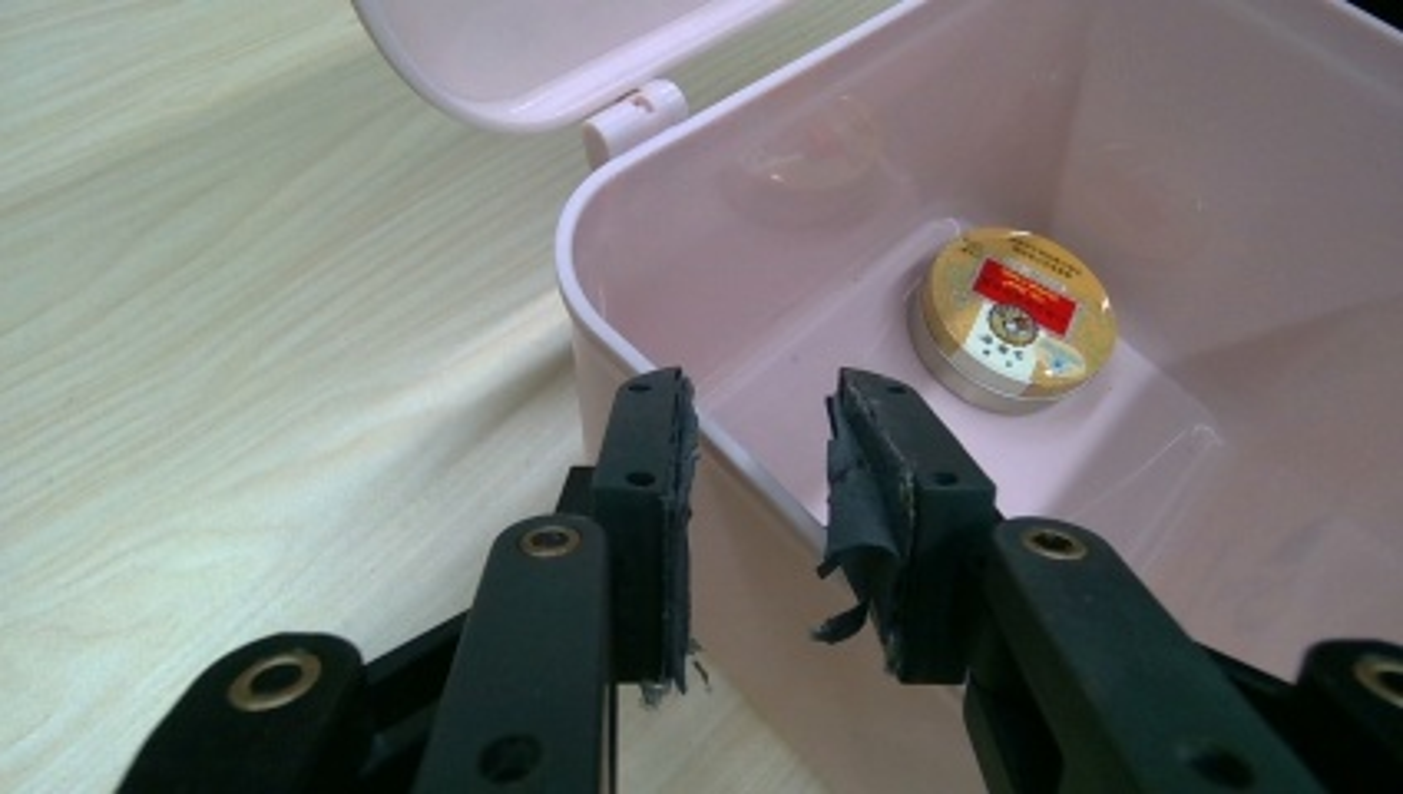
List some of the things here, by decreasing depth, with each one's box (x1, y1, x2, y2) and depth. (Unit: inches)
round gold tin: [910, 228, 1118, 414], 10.0 in
pink plastic box: [559, 0, 1403, 791], 8.8 in

